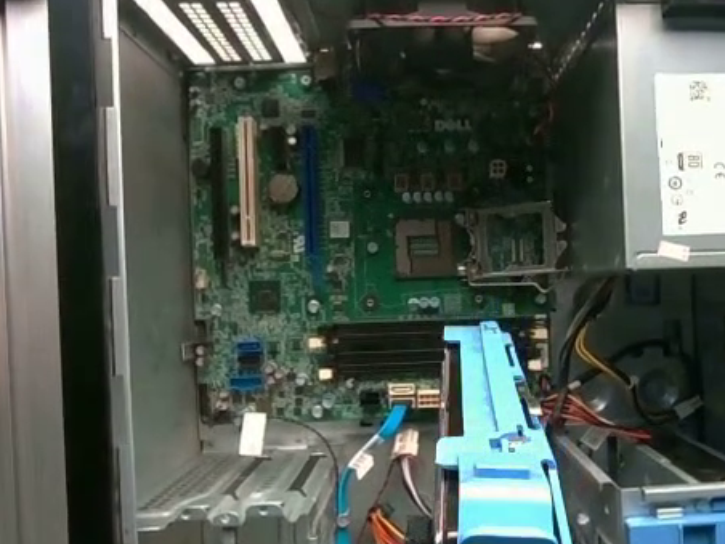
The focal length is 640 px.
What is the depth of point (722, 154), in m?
0.308
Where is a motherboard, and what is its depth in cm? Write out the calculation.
Position in the image: (369, 217)
Edges: (193, 246), (557, 246)
Span in pixels = 557 - 193 = 364 px
Real span: about 24.7 cm
Depth = focal length * real span / span in pixels = 640 * 24.7 / 364 = 43.4 cm
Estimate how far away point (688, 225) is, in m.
0.307
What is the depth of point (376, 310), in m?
0.440
